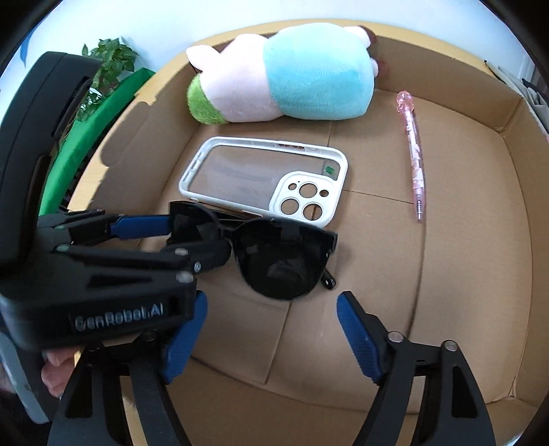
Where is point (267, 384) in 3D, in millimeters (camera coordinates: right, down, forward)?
(-3, 108, 128)

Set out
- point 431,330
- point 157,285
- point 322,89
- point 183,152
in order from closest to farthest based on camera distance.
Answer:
point 157,285 < point 431,330 < point 322,89 < point 183,152

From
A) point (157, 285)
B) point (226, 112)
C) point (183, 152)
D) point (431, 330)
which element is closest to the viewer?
point (157, 285)

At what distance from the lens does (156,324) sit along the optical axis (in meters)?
0.064

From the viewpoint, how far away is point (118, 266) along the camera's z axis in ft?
0.234

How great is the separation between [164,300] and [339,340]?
11.6cm

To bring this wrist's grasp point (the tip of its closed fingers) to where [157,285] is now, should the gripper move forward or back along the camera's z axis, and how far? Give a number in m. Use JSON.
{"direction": "back", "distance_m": 0.064}

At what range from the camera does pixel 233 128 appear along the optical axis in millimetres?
218

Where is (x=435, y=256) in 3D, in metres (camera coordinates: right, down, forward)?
(0.127, 0.016, 0.126)

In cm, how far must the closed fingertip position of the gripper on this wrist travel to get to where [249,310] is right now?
3.2

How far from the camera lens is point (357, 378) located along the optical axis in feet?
0.376

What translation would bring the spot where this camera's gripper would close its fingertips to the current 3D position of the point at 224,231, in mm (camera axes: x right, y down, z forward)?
(-32, -40, 9)

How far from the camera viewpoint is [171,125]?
0.659ft

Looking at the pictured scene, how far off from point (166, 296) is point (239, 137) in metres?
0.193

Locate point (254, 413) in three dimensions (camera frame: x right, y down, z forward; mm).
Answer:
(-13, 140, 123)

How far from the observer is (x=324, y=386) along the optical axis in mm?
118

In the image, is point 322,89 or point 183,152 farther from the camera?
point 183,152

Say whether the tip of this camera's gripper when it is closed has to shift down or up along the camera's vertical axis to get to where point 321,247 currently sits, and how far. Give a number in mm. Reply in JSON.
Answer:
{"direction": "up", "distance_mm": 30}

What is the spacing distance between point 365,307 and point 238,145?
0.189m

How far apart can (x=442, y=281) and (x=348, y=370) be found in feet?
0.317

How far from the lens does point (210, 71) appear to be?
0.501 ft

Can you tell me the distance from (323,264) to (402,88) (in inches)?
9.83

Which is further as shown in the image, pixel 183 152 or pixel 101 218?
pixel 183 152

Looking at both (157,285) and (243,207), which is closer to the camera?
(157,285)

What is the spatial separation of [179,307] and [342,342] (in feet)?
0.363

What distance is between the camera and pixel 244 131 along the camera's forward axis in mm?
211

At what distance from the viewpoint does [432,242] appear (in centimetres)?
13.0
